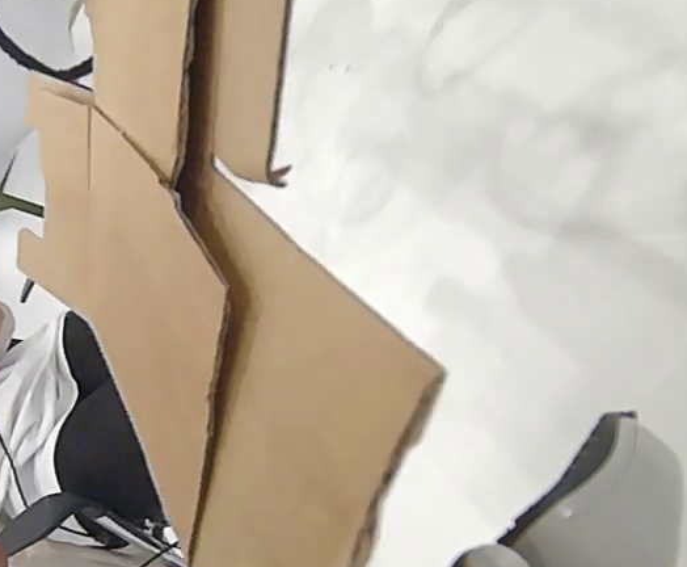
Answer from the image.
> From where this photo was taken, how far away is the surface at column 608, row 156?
27.6cm
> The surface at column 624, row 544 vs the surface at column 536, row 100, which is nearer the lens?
the surface at column 624, row 544
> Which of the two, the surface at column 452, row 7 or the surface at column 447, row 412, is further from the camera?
the surface at column 452, row 7
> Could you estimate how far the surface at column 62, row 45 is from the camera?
32.1cm
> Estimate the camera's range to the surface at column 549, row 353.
27.1cm
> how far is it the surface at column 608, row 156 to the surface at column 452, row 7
14.7cm
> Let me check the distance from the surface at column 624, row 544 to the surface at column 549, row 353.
19.2cm
